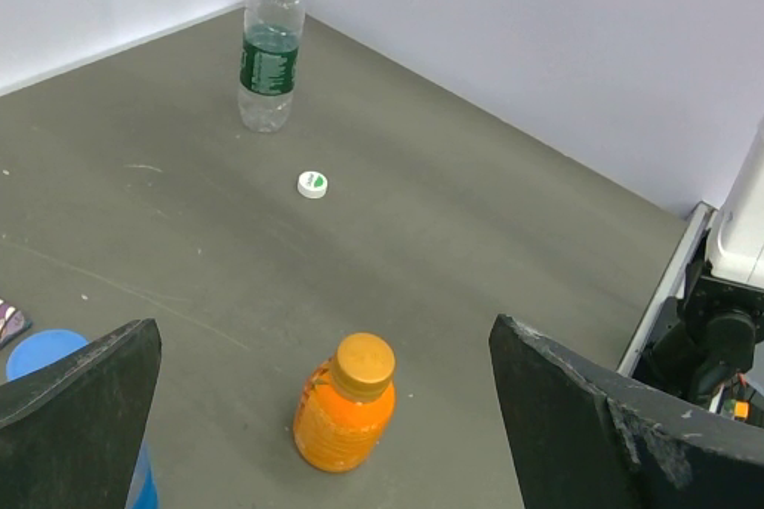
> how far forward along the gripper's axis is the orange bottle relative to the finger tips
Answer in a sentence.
The orange bottle is 3.3 inches ahead.
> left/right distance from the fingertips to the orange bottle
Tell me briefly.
From here, 0.5 inches right.
